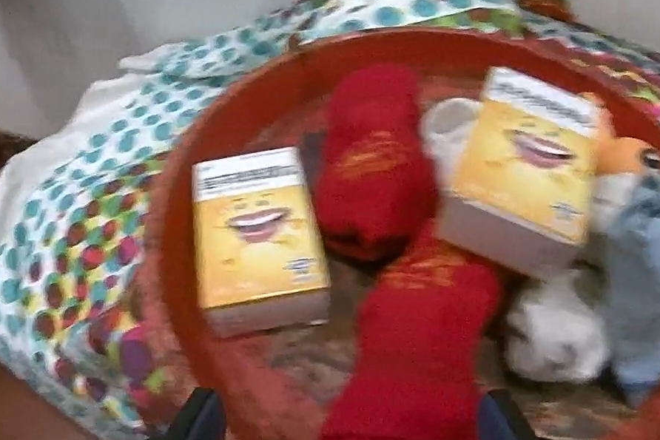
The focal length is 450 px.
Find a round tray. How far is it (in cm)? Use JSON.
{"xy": [273, 379], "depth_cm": 18.7}
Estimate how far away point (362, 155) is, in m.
0.200
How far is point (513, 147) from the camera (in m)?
0.157
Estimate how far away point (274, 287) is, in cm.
17.9
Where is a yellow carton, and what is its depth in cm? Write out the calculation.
Position in the image: (260, 256)
Edges: (196, 250), (317, 233)
Size in pixels = √((317 − 196)² + (250 − 233)²) = 122 px
Real size ≈ 5.3 cm
Distance from the camera = focal length × real size / size in pixels = 450 × 5.3 / 122 = 19.5 cm
